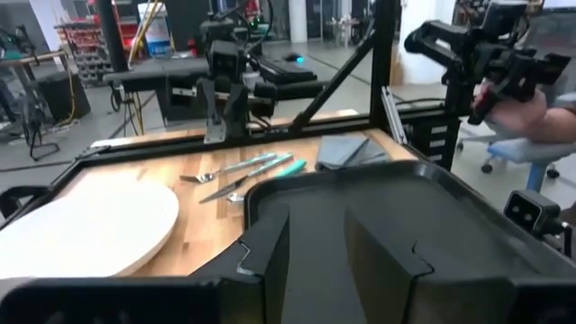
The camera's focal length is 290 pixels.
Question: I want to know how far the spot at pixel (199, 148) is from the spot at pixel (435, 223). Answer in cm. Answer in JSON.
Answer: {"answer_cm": 56.8}

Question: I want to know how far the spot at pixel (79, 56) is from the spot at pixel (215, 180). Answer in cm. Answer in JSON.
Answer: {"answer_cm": 487.1}

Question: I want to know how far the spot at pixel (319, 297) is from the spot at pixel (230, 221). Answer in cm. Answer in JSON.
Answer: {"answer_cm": 21.6}

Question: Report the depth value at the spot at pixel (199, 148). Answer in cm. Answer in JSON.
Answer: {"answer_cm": 75.6}

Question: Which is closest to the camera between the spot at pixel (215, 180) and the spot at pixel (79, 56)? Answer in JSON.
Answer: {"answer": "spot at pixel (215, 180)"}

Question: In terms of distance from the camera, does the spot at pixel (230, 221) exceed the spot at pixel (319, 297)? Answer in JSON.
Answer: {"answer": true}

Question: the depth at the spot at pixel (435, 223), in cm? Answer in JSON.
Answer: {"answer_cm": 45.9}

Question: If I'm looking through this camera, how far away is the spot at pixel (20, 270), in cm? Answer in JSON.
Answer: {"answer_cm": 41.2}

